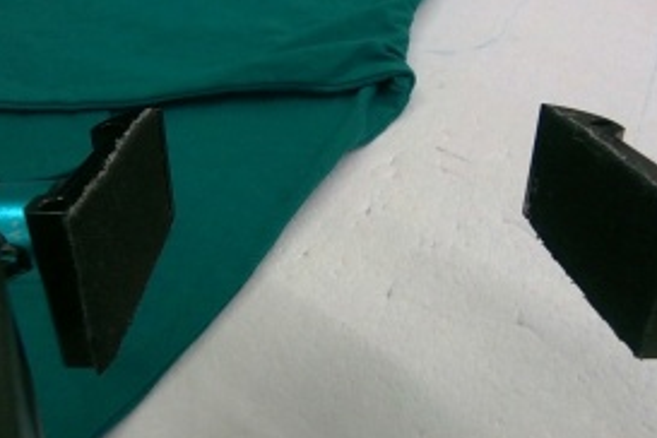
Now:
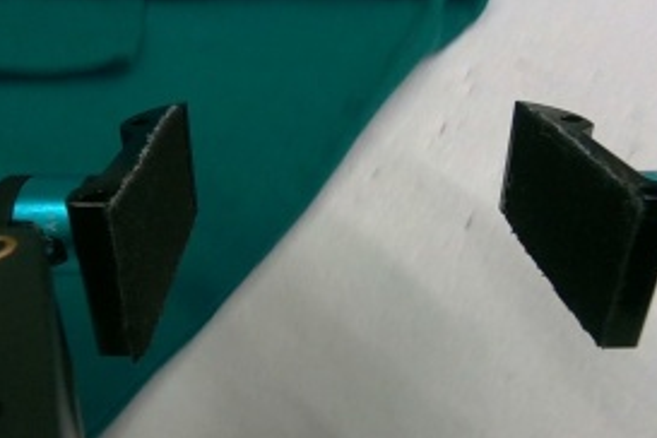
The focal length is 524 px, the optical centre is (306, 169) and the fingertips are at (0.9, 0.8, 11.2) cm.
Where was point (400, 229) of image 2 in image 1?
[326, 301]
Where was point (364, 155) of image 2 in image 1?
[295, 237]
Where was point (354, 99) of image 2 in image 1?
[287, 190]
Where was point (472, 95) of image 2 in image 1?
[396, 179]
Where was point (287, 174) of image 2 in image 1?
[226, 257]
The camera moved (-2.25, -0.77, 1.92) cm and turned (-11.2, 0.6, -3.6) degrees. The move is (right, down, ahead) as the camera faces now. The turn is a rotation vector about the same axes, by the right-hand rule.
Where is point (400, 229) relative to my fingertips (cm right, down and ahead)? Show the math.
In image 1: (326, 301)
Lens distortion: small
Without the rotation = (326, 301) rotated by (11.2, -0.6, 3.6) degrees = (315, 197)
Parallax in x = 315 − 400 = -85 px
Pixels from centre = 315 − 306 = 9 px
Depth = (focal length × move right − pixels from centre × move ahead) / parallax = (524 × (-2.25) − 9 × 1.92) / (-85) = (-1179 − 17.28) / (-85) = -1196.28 / (-85) = 14.1 cm
Right of the camera = (x − centre x) × depth / focal length = (400 − 306) × 14.1 / 524 = 2.5 cm
Down from the camera = (y − centre y) × depth / focal length = (229 − 169) × 14.1 / 524 = 1.6 cm
Offset = (right, down, depth) − fingertips = (2.5, 1.6, 14.1) − (0.9, 0.8, 11.2) = (1.6, 0.8, 2.9) cm
Between the fingers? no
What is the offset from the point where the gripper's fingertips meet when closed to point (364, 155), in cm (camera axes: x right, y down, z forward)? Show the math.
In image 1: (295, 237)
Lens distortion: small
Without the rotation = (295, 237) rotated by (11.2, -0.6, 3.6) degrees = (289, 133)
Parallax in x = 289 − 364 = -75 px
Pixels from centre = 289 − 306 = -17 px
Depth = (focal length × move right − pixels from centre × move ahead) / parallax = (524 × (-2.25) − (-17) × 1.92) / (-75) = (-1179 − (-32.64)) / (-75) = -1146.36 / (-75) = 15.3 cm
Right of the camera = (x − centre x) × depth / focal length = (364 − 306) × 15.3 / 524 = 1.7 cm
Down from the camera = (y − centre y) × depth / focal length = (155 − 169) × 15.3 / 524 = -0.4 cm
Offset = (right, down, depth) − fingertips = (1.7, -0.4, 15.3) − (0.9, 0.8, 11.2) = (0.8, -1.2, 4.1) cm
Between the fingers? no
